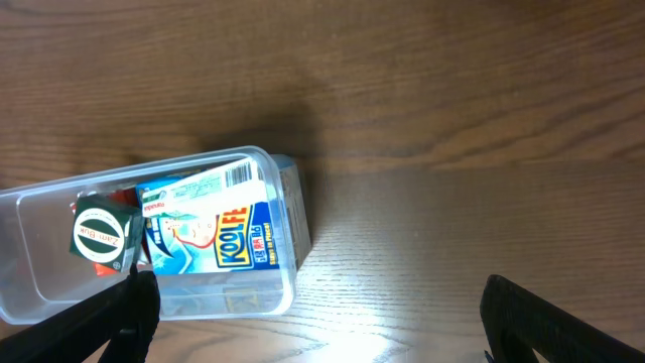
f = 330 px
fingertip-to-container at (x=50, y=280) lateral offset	0.301 meters to the left
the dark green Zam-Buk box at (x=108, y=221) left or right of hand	left
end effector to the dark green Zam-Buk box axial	0.201 meters
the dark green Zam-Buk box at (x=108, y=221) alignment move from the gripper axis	0.209 meters to the left, 0.099 meters down
